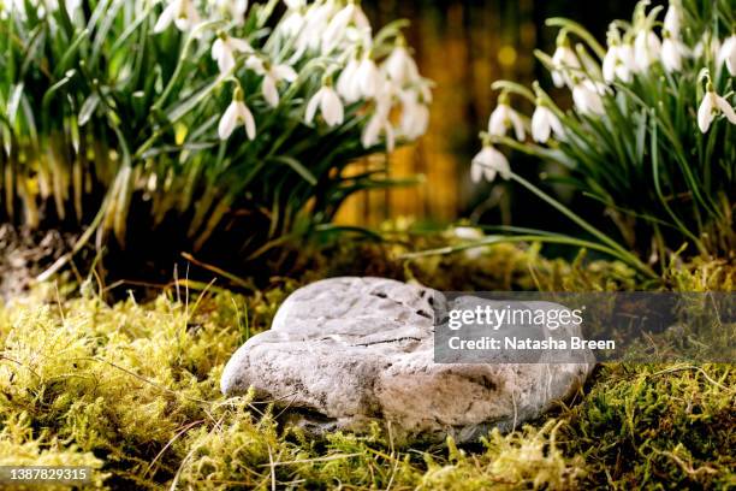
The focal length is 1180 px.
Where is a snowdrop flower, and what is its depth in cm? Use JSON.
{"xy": [563, 61], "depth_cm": 60.3}
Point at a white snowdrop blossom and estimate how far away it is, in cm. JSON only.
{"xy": [237, 117], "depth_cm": 57.0}
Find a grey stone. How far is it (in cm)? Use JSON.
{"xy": [384, 365], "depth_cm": 47.9}
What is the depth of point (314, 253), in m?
0.670
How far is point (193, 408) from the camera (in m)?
0.496
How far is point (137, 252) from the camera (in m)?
0.624
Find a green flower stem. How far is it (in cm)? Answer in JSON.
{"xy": [585, 225], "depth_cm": 60.6}
